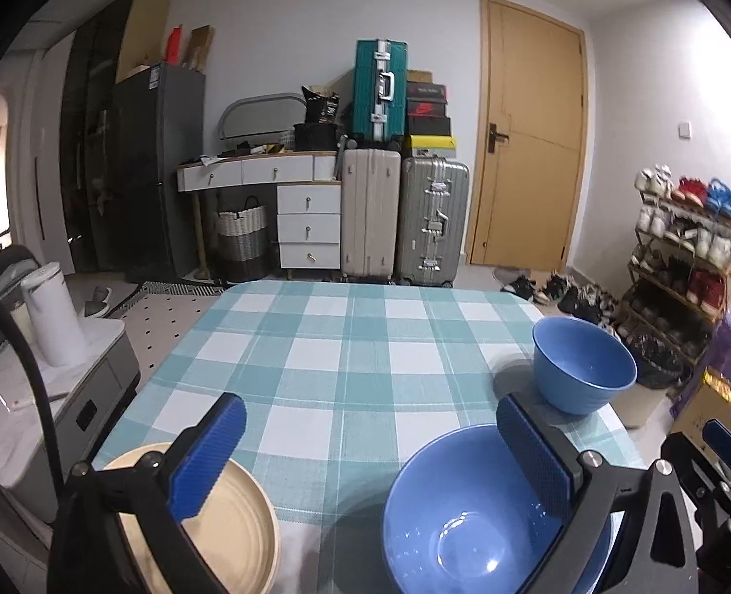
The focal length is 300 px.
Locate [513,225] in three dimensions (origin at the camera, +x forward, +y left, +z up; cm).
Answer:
(200.2, -109.7, 53.9)

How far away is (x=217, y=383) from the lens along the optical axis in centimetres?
36.2

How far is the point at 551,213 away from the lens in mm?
1935

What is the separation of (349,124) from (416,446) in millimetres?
1596

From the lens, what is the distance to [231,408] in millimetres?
95

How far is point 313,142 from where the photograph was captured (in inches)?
55.57

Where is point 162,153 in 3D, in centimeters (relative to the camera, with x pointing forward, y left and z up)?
(132.2, 119.8, 85.3)

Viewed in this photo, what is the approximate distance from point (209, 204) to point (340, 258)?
0.98 m

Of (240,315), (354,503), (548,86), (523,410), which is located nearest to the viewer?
(523,410)

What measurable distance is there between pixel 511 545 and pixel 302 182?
62.92 inches

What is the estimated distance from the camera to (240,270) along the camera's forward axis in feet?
5.51

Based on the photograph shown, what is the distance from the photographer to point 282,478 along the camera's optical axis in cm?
25.0

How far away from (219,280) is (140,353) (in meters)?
0.76

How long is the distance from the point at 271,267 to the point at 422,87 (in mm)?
1407

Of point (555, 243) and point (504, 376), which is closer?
point (504, 376)

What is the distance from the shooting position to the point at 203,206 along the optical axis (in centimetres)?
164.9

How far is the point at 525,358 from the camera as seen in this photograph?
43.6 cm

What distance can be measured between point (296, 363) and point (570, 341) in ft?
1.36

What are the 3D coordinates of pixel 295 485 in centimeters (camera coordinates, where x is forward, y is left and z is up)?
(24.4, 6.9, -18.1)

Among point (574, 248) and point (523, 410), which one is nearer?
point (523, 410)

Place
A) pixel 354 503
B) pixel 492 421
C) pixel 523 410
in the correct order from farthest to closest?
1. pixel 492 421
2. pixel 354 503
3. pixel 523 410

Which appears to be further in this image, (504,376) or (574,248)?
(574,248)

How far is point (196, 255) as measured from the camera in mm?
1868
